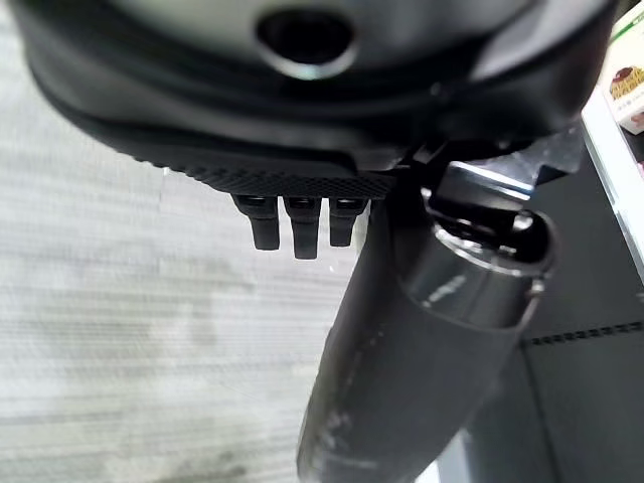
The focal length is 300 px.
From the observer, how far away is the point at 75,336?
512 millimetres

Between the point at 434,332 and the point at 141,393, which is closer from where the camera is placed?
the point at 434,332

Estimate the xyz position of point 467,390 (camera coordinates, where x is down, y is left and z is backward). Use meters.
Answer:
(0.032, -0.030, -0.071)

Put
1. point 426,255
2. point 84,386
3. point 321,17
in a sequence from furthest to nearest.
point 84,386
point 426,255
point 321,17

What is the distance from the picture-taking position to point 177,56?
0.143ft

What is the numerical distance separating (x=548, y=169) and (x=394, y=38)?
43 millimetres

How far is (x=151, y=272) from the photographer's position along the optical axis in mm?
579

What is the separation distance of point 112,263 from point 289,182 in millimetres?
621

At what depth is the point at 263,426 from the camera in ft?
1.89

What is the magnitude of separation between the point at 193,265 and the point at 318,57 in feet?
2.08

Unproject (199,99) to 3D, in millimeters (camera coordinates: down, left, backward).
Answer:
(-25, 22, -49)

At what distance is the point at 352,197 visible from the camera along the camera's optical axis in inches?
3.64

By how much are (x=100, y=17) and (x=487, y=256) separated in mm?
71

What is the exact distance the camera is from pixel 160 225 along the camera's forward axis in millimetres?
607

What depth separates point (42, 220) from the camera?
53.3 centimetres

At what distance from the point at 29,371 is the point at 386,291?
66.8 centimetres

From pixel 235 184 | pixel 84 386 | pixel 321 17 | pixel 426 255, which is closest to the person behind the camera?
pixel 321 17

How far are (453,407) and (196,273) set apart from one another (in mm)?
617

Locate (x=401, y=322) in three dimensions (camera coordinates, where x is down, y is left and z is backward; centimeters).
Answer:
(1.5, -1.4, -6.6)

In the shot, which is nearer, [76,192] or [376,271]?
[376,271]

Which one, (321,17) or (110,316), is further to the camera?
(110,316)

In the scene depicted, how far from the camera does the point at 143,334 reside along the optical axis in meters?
0.55

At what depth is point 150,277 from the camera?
57.6cm
